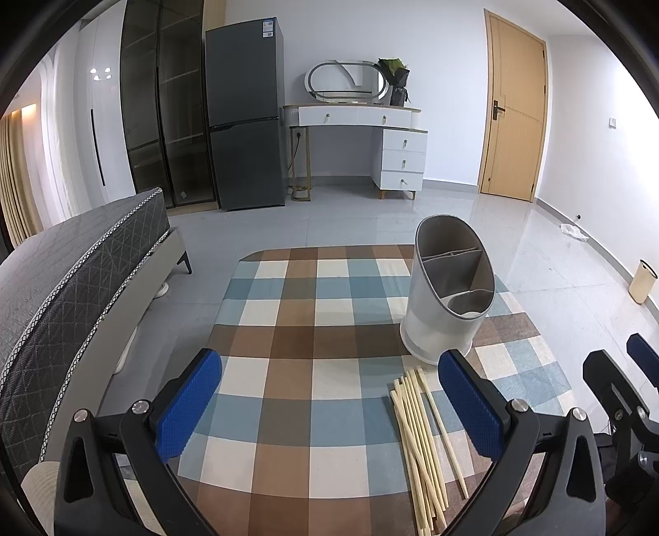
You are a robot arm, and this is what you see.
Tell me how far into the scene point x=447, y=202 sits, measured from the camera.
The depth at point x=447, y=202 is 1.88 meters.
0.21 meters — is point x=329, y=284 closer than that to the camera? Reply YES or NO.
NO
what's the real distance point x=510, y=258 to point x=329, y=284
Between point x=510, y=258 and point x=329, y=284, the distance is 1.28 meters.
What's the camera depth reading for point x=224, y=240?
Point x=224, y=240 has a depth from the camera of 1.36 meters.
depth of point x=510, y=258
Relative to the camera, point x=510, y=258 sits at a depth of 1.20 meters.
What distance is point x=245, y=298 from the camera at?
The range from the camera to point x=245, y=298 is 0.44 meters.
